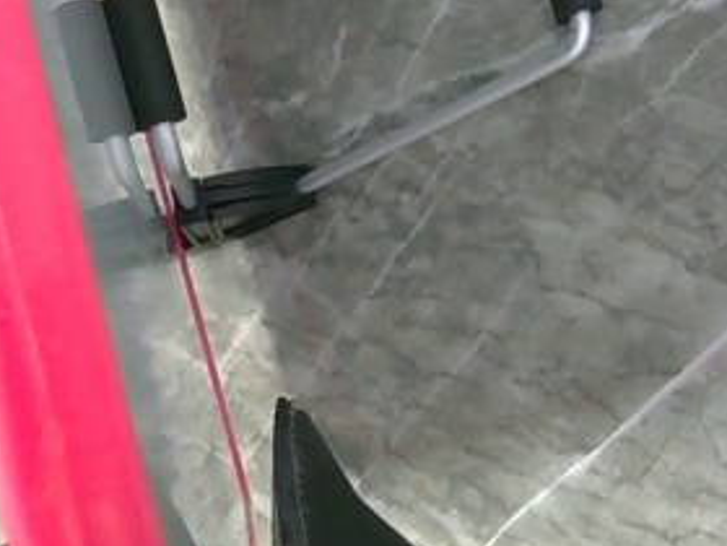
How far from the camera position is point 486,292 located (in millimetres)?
266

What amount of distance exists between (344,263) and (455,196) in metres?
0.046

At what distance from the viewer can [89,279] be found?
5.9 centimetres

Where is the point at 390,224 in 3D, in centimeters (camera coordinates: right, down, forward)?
(0.7, -1.3, 28.5)

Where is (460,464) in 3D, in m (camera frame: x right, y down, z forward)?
(0.026, 0.052, 0.280)

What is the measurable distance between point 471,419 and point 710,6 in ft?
0.388

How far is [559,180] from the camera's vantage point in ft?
0.808

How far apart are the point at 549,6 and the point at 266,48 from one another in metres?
0.099

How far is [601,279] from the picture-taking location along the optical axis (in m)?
0.243

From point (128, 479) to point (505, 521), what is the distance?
22.7 cm

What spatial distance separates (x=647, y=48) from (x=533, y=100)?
3.1 cm

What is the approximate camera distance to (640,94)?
0.230 m

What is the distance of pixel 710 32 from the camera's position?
0.217 meters

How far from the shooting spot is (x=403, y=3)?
0.886 feet

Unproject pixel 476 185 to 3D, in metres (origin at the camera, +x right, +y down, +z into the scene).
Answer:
(0.028, -0.022, 0.263)

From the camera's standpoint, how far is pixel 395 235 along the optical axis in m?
0.284

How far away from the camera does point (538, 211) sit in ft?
0.825
